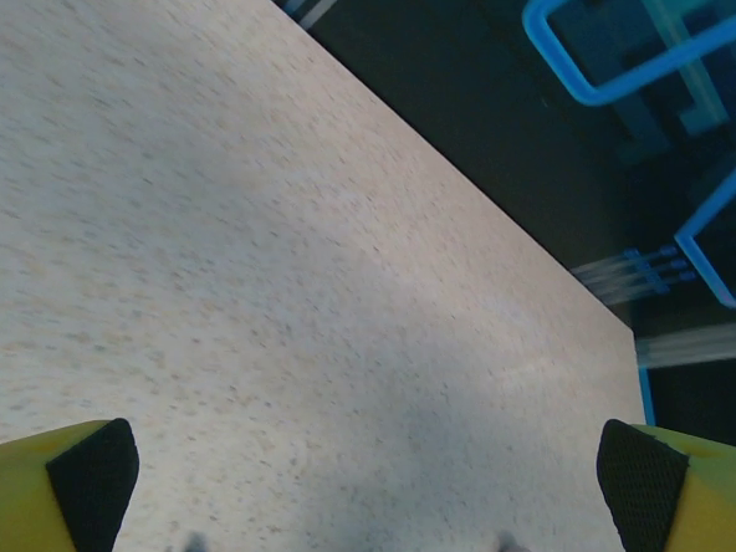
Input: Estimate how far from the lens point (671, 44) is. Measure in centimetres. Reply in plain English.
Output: I'd estimate 40.3 centimetres.
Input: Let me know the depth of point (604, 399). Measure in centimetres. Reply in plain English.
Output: It's roughly 66.9 centimetres from the lens.
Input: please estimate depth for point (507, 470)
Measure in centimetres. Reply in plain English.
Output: 46.0 centimetres, roughly.
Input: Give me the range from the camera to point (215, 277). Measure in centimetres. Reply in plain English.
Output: About 29.7 centimetres.
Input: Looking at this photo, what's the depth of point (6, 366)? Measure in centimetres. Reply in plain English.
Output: Estimated at 21.1 centimetres.
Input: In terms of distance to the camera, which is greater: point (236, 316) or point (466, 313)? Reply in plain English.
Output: That's point (466, 313).
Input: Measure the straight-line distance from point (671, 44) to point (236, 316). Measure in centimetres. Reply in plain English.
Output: It comes to 41.5 centimetres.
